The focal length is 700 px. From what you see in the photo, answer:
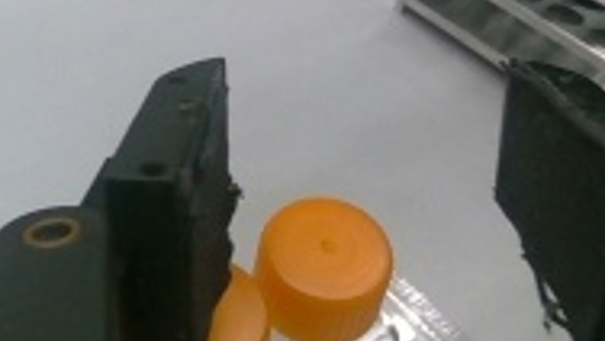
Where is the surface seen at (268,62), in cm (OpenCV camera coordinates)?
(-1.7, -5.3, 33.8)

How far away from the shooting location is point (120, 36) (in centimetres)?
33.5

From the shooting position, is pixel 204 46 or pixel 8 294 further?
pixel 204 46

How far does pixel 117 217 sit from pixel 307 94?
0.834ft

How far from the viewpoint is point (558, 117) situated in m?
0.09

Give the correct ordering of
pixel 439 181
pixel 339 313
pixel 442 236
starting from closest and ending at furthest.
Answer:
pixel 339 313
pixel 442 236
pixel 439 181

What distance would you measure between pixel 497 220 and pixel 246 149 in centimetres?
10.7

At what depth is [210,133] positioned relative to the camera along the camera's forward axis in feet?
0.30

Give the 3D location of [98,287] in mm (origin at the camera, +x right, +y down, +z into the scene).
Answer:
(-18, 10, 64)

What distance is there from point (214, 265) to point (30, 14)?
0.958 feet

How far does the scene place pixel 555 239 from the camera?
94mm

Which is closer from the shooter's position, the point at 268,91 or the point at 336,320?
the point at 336,320

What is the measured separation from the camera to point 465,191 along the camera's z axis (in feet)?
0.97

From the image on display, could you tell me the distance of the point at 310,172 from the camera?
0.29 m

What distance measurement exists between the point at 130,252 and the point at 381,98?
26.6cm

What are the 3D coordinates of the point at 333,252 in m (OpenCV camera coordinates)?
(0.005, 0.012, 0.107)

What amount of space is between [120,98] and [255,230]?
9.1 cm

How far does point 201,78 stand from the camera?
0.10 meters

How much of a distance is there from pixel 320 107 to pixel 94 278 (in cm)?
26.0

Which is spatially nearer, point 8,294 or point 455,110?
point 8,294

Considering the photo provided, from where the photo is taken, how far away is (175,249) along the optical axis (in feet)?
0.25

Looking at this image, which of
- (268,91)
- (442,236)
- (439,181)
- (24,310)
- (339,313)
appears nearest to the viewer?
(24,310)

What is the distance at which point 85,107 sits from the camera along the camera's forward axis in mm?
296
